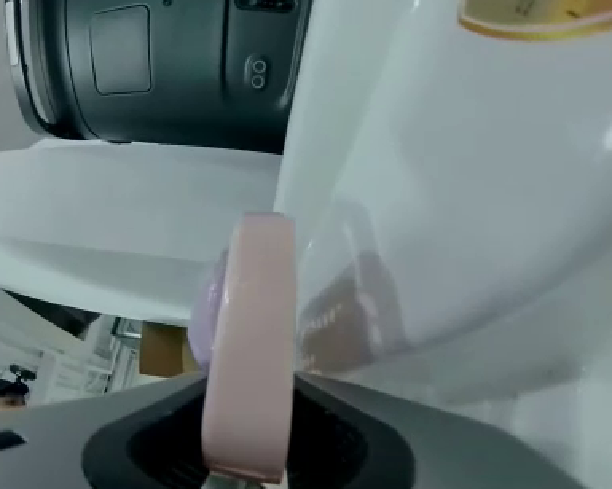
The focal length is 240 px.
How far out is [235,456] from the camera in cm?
6.0

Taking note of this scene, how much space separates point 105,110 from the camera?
13.54 inches

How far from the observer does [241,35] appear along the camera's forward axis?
0.310 meters

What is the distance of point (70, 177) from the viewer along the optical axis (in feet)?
0.920

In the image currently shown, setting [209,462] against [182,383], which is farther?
[182,383]

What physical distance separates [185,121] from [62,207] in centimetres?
27.0

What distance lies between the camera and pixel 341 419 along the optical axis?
0.067 meters

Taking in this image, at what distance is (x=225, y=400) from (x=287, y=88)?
44.8 centimetres

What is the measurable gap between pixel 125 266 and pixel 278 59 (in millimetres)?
396

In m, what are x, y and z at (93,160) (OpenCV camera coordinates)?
(-0.371, -0.160, 0.315)

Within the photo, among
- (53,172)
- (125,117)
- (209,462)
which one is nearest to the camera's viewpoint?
(209,462)

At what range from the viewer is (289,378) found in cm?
7.7

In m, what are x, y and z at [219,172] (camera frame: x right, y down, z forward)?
(-0.133, -0.114, 0.351)

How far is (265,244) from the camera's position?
10.2 centimetres

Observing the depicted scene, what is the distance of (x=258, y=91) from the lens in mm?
376

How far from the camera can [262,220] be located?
10.7cm

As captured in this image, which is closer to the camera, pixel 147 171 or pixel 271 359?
pixel 271 359

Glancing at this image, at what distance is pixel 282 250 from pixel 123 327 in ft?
7.784

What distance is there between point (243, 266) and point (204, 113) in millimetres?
419

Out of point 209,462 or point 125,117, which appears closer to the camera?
point 209,462

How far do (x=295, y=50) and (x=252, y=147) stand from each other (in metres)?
0.195

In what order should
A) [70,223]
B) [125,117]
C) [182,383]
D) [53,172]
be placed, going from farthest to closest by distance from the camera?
[125,117] → [53,172] → [70,223] → [182,383]

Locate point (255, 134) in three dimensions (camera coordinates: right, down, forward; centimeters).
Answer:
(-9.1, -21.3, 43.5)
